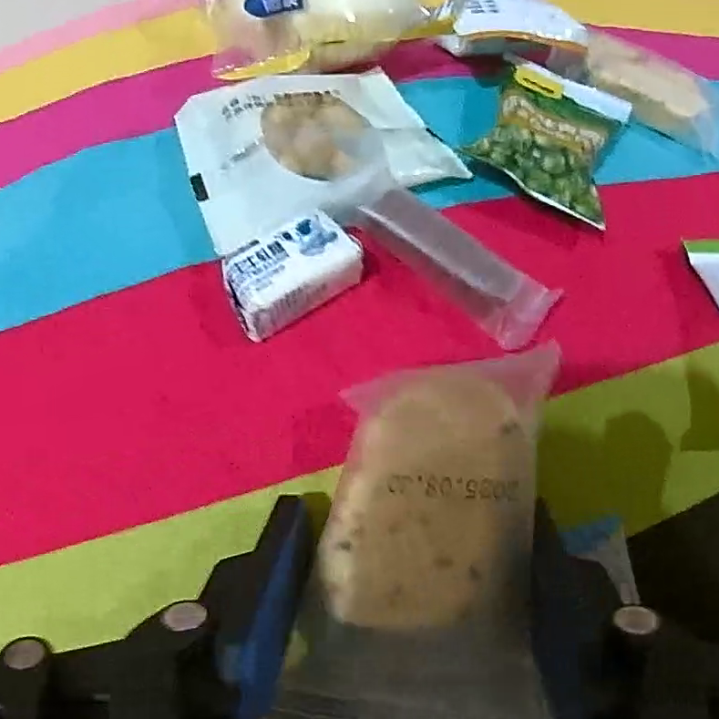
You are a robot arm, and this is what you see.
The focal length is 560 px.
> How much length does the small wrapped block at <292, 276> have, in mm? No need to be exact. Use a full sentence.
The estimate for the length of the small wrapped block at <292, 276> is 37mm.
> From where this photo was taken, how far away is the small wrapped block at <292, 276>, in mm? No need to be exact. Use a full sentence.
The depth of the small wrapped block at <292, 276> is 139mm.
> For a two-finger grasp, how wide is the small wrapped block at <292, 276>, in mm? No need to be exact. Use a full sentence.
The small wrapped block at <292, 276> is approximately 24mm in width.
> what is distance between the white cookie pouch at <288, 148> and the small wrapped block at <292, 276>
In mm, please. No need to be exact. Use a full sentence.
As the crow flies, the white cookie pouch at <288, 148> to the small wrapped block at <292, 276> is 45mm.
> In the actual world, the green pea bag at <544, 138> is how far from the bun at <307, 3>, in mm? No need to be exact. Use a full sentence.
Taking depth into account, the green pea bag at <544, 138> and the bun at <307, 3> are 94mm apart.
